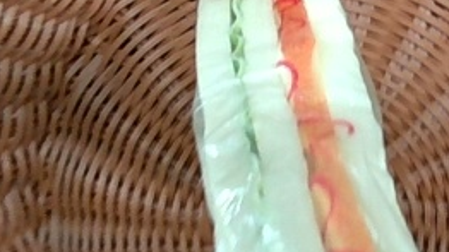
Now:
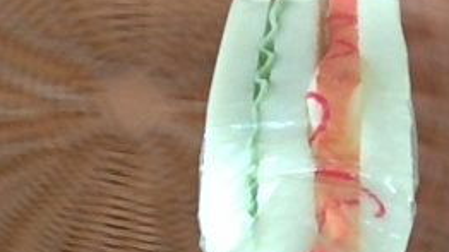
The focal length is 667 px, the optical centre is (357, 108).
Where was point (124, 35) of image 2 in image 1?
hidden
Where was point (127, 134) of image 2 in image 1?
hidden
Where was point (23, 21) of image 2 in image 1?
hidden
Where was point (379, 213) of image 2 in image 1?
moved
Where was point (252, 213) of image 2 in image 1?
moved
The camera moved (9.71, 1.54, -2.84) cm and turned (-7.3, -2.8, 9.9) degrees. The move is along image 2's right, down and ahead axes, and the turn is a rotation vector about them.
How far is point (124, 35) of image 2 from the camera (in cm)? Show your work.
Same point in image 1: hidden, so can't triangulate
Depth ≈ 29.3 cm
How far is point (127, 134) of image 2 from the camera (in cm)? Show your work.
Same point in image 1: hidden, so can't triangulate
Depth ≈ 30.5 cm
